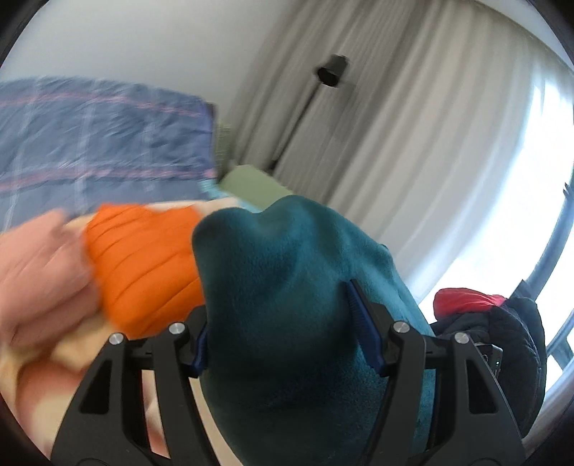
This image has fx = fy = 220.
The estimated depth of the orange ribbed garment @ (144, 258) from the camera is 10.2 inches.
The camera is separated from the thick dark-teal fleece garment @ (287, 269) by 3.8 inches.
Looking through the camera, the black floor lamp @ (332, 72) is about 29.9 inches away.
The range from the camera to the green cushion @ (251, 183) is 42.5 inches.
From the lens, pixel (304, 338) is about 3.3 inches away.
The pale curtains @ (395, 125) and the black floor lamp @ (332, 72) sit about 15.0 inches from each other.
